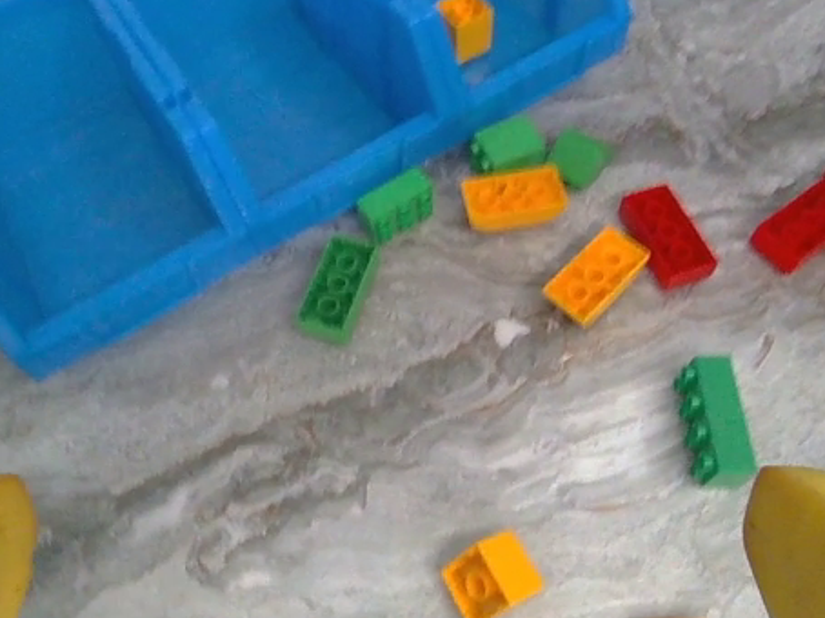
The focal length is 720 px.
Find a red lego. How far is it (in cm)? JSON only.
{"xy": [651, 213], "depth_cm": 44.8}
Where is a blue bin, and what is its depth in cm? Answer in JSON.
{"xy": [135, 122], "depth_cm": 55.6}
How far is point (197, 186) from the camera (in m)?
0.448
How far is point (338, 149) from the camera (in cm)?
52.3
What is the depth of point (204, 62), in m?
0.581
